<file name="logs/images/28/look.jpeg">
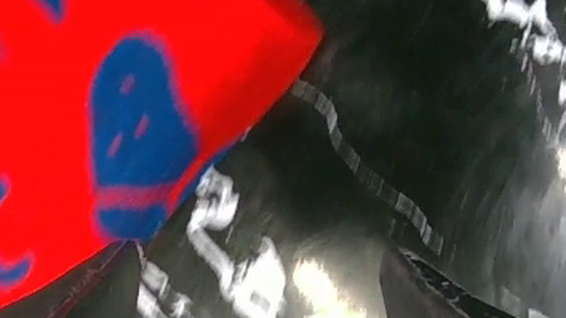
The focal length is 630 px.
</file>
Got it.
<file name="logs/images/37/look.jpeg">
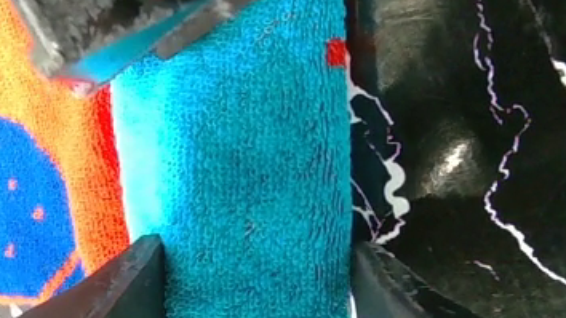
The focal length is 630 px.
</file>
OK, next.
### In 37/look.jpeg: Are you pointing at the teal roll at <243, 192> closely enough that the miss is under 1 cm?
No

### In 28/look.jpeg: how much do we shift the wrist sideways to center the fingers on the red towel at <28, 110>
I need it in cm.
8.5 cm left

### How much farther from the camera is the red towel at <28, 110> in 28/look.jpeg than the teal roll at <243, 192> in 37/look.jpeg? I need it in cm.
9.2 cm

